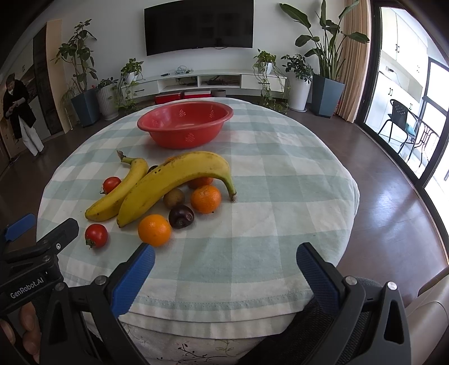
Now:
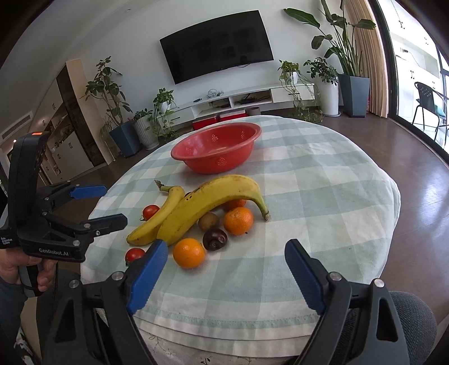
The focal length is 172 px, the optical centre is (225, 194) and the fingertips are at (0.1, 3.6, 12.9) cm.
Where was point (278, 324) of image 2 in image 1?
[252, 305]
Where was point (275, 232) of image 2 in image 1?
[241, 213]
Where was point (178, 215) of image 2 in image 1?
[144, 189]
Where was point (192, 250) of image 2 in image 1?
[159, 227]
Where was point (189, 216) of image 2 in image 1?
[156, 191]
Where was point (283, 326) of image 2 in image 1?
[257, 306]
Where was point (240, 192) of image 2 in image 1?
[211, 170]
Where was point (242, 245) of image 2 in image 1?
[208, 224]
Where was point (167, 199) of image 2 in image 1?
[130, 171]
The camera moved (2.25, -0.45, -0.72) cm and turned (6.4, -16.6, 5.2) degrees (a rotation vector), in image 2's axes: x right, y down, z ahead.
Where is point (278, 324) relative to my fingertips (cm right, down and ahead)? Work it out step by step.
Same point in image 1: (252, 305)
Lens distortion: too large to triangulate
Depth by eye ≈ 11.3 cm
Right of the camera ≈ 4.6 cm
Down from the camera ≈ 11.3 cm
Offset = (right, down, depth) − fingertips = (4.6, 11.3, 11.3) − (0.1, 3.6, 12.9) = (4.5, 7.7, -1.6) cm
If I closed now, would that point be between the fingertips? no
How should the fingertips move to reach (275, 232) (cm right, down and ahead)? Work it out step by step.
Same point in image 1: (241, 213)
Lens distortion: too large to triangulate
Depth by eye ≈ 20.5 cm
Right of the camera ≈ 6.2 cm
Down from the camera ≈ 4.7 cm
Offset = (right, down, depth) − fingertips = (6.2, 4.7, 20.5) − (0.1, 3.6, 12.9) = (6.1, 1.1, 7.6) cm
If I closed now, would that point be between the fingertips? no
